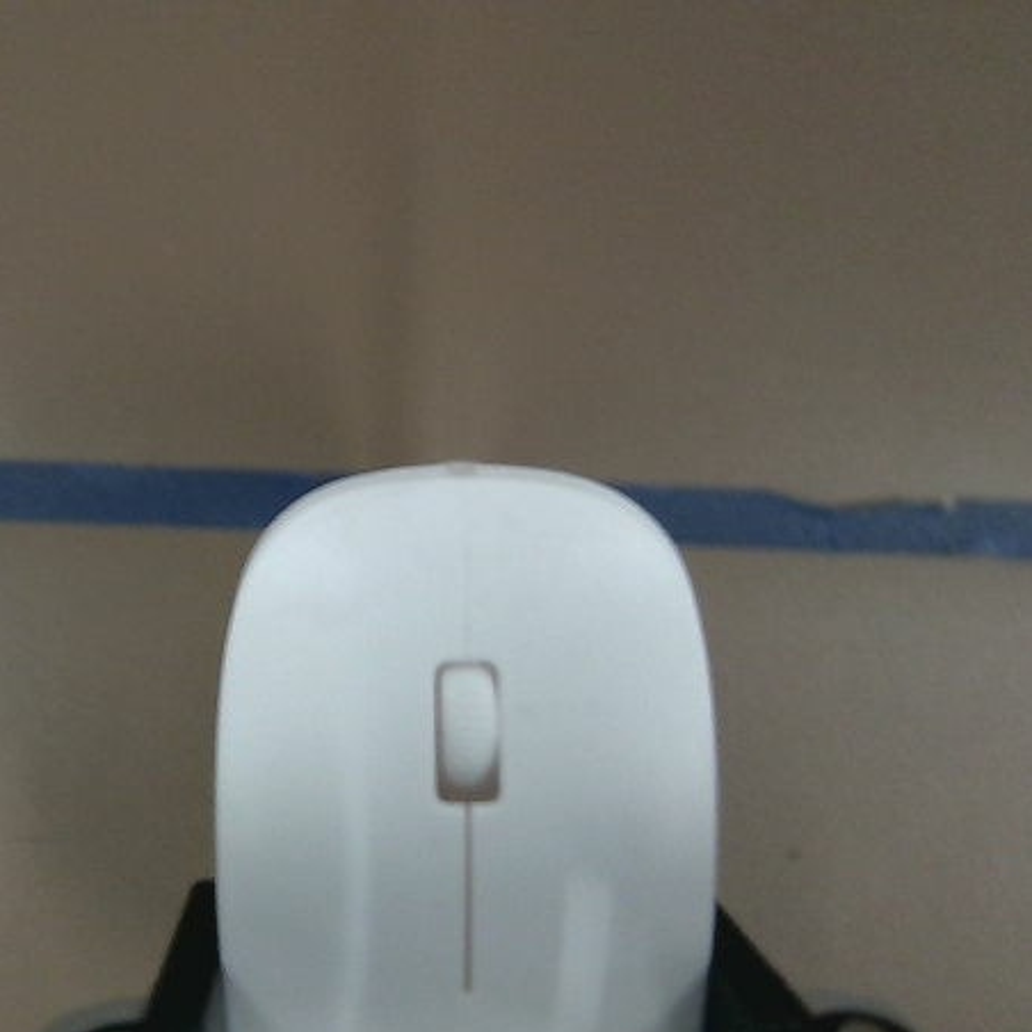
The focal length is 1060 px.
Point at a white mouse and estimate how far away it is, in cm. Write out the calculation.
Position in the image: (466, 788)
Opposite edges: (218, 780), (713, 780)
Size in the image = 713 - 218 = 495 px
Physical size ≈ 5.8 cm
Depth = focal length · physical size / size in the image = 1060 · 5.8 / 495 = 12.4 cm
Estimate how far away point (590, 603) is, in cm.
12.5
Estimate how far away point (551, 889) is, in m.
0.126
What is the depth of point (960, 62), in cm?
16.7
